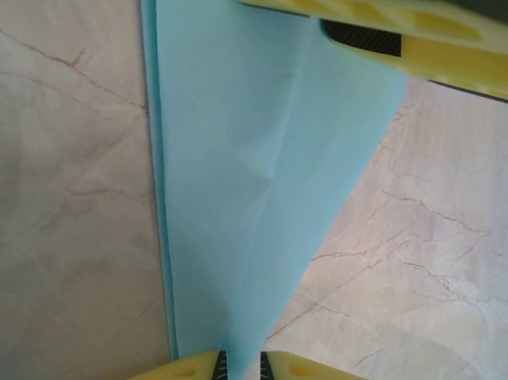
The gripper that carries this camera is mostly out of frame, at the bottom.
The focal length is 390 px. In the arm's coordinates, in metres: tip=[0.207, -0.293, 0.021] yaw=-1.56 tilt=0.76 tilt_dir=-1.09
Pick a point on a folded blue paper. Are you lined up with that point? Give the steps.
Folded blue paper: at (245, 164)
Spot straight below the gripper: (226, 360)
Error right in the picture ≈ 0.005 m
Error up in the picture ≈ 0.049 m
Picture right, in the arm's axes = (cos(yaw), sin(yaw)) = (cos(-1.56), sin(-1.56)) = (0.011, -1.000)
Picture up, in the arm's axes = (-sin(yaw), cos(yaw)) = (1.000, 0.011)
Move = error right · picture right + error up · picture up = 0.005 · (0.011, -1.000) + 0.049 · (1.000, 0.011) = (0.049, -0.004) m
New position = tip + move = (0.207, -0.293) + (0.049, -0.004) = (0.256, -0.297) m
Length of the move = √(0.049² + (-0.004)²) = 0.049 m
Lined up (within 0.02 m)? 0.049 ≥ 0.02, so no
